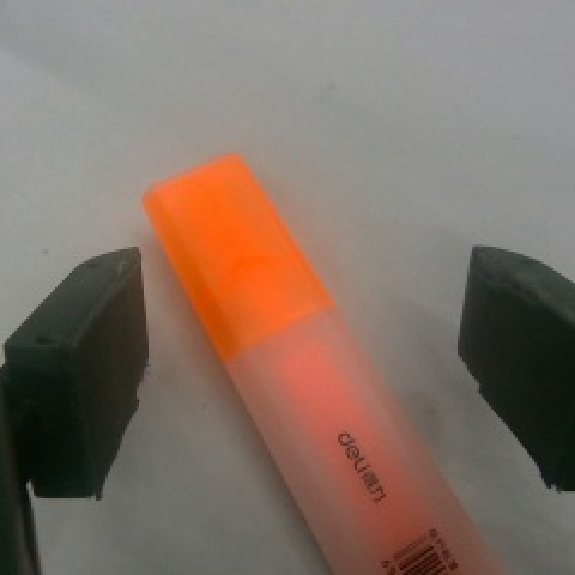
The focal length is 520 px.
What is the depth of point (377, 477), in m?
0.09
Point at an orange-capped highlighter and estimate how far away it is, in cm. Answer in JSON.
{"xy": [394, 528], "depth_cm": 8.4}
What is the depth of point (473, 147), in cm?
13.2
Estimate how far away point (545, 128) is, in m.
0.14
